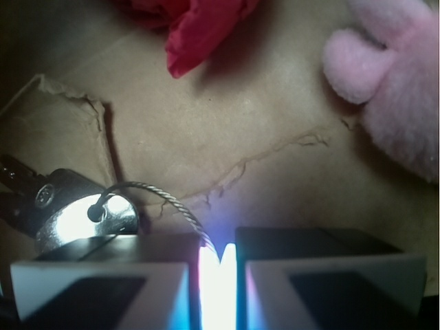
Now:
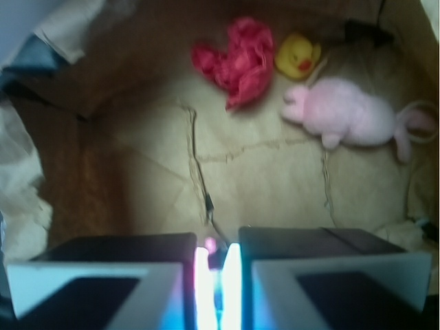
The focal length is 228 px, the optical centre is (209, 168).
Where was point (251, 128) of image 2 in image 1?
[251, 109]
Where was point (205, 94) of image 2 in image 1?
[123, 56]
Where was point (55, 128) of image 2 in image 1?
out of view
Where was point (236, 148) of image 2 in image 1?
[225, 166]
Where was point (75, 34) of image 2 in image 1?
out of view
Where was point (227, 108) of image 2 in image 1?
[173, 67]
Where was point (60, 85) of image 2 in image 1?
out of view
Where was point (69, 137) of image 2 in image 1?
out of view
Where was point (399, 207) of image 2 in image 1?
out of view
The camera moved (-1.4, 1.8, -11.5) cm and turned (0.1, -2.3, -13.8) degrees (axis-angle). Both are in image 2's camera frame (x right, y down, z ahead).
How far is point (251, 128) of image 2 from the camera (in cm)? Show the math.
In image 1: (251, 109)
Lens distortion: small
Corrected for the turn = (251, 109) rotated by (-0.1, 2.3, 13.8) degrees = (273, 122)
Shift in x = 273 - 251 = 22 px
Pixels from centre = 273 - 209 = 64 px
Depth = (focal length · move right - pixels from centre · move ahead) / shift = (228 · (-1.4) - 64 · (-11.5)) / 22 = (-319.2 - (-736)) / 22 = 416.8 / 22 = 18.9 cm
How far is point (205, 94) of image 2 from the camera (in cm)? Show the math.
In image 1: (123, 56)
Lens distortion: small
Corrected for the turn = (123, 56) rotated by (-0.1, 2.3, 13.8) degrees = (162, 42)
Shift in y = 42 - 94 = -52 px
Pixels from centre = 42 - 168 = -126 px
Depth = (focal length · move down - pixels from centre · move ahead) / shift = (228 · 1.8 - (-126) · (-11.5)) / (-52) = (410.4 - 1449) / (-52) = -1038.6 / (-52) = 20.0 cm
